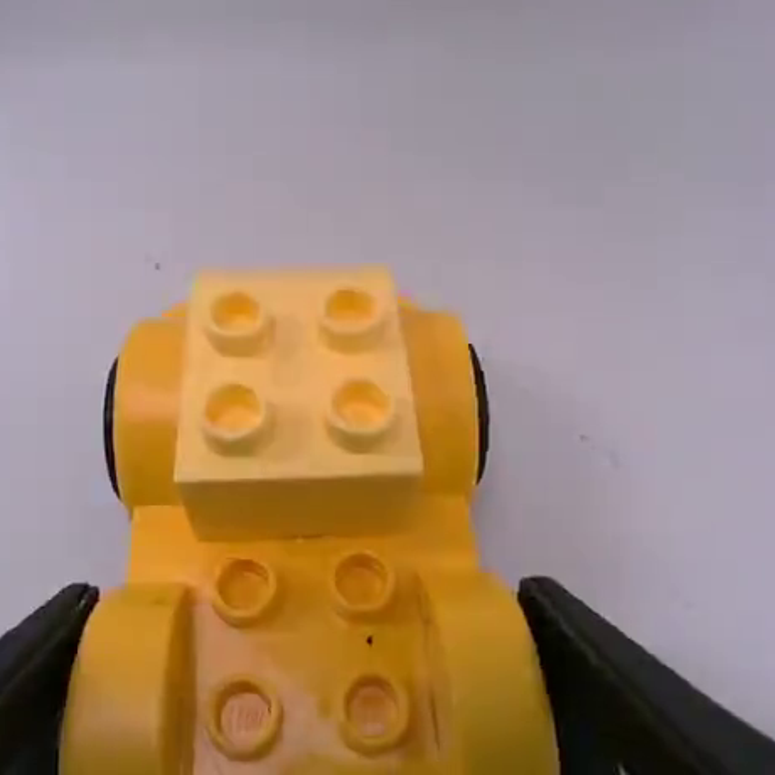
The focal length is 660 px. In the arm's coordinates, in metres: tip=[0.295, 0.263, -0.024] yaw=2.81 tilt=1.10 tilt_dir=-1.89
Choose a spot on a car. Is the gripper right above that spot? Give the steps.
Car: pixel (305, 558)
Going straight down, the gripper lands at: (313, 620)
Gap right in the picture ≈ -0.001 m
Gap up in the picture ≈ 0.004 m
Picture right, in the arm's axes = (cos(yaw), sin(yaw)) = (cos(2.81), sin(2.81)) = (-0.946, 0.326)
Picture up, in the arm's axes = (-sin(yaw), cos(yaw)) = (-0.326, -0.946)
Move = gap right · picture right + gap up · picture up = -0.001 · (-0.946, 0.326) + 0.004 · (-0.326, -0.946) = (0.000, -0.004) m
New position = tip + move = (0.295, 0.263) + (0.000, -0.004) = (0.295, 0.259) m
Distance to move = √(0.000² + (-0.004)²) = 0.004 m
Lined up (within 0.02 m)? 0.004 < 0.02, so yes
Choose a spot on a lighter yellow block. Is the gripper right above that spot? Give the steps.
Lighter yellow block: pixel (295, 371)
Going straight down, the gripper lands at: (313, 620)
Gap right in the picture ≈ -0.002 m
Gap up in the picture ≈ 0.024 m
Picture right, in the arm's axes = (cos(yaw), sin(yaw)) = (cos(2.81), sin(2.81)) = (-0.946, 0.326)
Picture up, in the arm's axes = (-sin(yaw), cos(yaw)) = (-0.326, -0.946)
Move = gap right · picture right + gap up · picture up = -0.002 · (-0.946, 0.326) + 0.024 · (-0.326, -0.946) = (-0.006, -0.023) m
New position = tip + move = (0.295, 0.263) + (-0.006, -0.023) = (0.289, 0.240) m
Distance to move = √((-0.006)² + (-0.023)²) = 0.024 m
Lined up (within 0.02 m)? 0.024 ≥ 0.02, so no
